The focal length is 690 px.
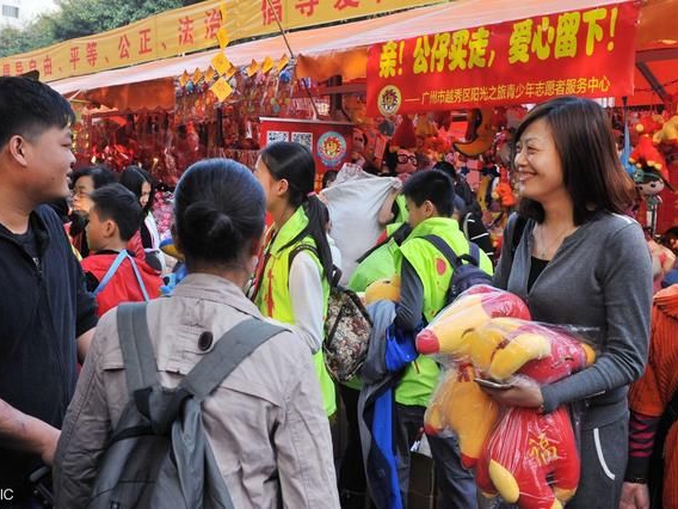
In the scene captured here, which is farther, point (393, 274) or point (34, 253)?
point (393, 274)

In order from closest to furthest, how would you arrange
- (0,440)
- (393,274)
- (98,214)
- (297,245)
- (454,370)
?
(0,440), (454,370), (297,245), (98,214), (393,274)

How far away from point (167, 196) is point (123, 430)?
6180mm

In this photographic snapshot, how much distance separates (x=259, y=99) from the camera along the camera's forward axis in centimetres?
579

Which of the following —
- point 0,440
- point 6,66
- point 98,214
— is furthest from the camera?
point 6,66

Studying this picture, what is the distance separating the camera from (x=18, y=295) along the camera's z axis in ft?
5.52

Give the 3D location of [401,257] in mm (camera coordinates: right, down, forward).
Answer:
(301, 14, 3327)

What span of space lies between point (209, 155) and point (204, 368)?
681 centimetres

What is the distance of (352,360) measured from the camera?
297 centimetres

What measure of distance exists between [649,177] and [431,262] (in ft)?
7.18

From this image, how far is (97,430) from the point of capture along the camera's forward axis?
1445mm

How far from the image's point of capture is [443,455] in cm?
331

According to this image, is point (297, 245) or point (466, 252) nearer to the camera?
point (297, 245)

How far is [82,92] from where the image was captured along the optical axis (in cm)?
879

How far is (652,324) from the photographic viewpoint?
76.4 inches

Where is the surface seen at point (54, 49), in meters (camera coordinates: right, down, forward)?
(-6.47, -4.65, 15.63)

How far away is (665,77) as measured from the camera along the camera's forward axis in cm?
534

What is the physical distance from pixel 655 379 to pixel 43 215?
1739 millimetres

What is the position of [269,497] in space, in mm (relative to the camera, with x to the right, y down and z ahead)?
(-144, 499, 1421)

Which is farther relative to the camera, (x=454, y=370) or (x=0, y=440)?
(x=454, y=370)

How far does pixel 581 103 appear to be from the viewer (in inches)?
73.4

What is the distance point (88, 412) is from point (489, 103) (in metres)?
3.23

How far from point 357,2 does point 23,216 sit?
8.36 m
